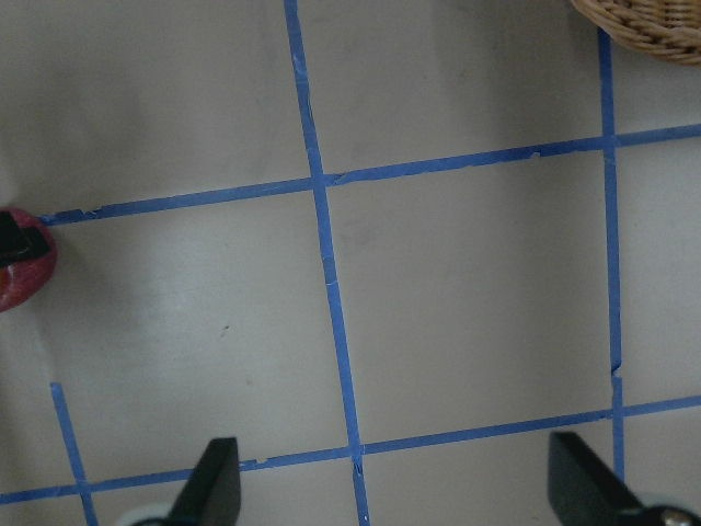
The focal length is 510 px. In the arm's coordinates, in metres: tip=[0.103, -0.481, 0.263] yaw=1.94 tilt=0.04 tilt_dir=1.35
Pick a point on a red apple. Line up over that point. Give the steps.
Red apple: pixel (23, 278)
Going straight down, the gripper lands at: (358, 290)
Gap right in the image ≈ -0.238 m
Gap up in the image ≈ 0.025 m
Image right, in the arm's axes = (cos(yaw), sin(yaw)) = (cos(1.94), sin(1.94)) = (-0.361, 0.933)
Image up, in the arm's axes = (-sin(yaw), cos(yaw)) = (-0.933, -0.361)
Move = gap right × image right + gap up × image up = -0.238 × (-0.361, 0.933) + 0.025 × (-0.933, -0.361) = (0.063, -0.231) m
Target = tip + move = (0.103, -0.481) + (0.063, -0.231) = (0.166, -0.712) m
Length of the move = √(0.063² + (-0.231)²) = 0.239 m
Lined up already (within 0.02 m)? 0.239 ≥ 0.02, so no
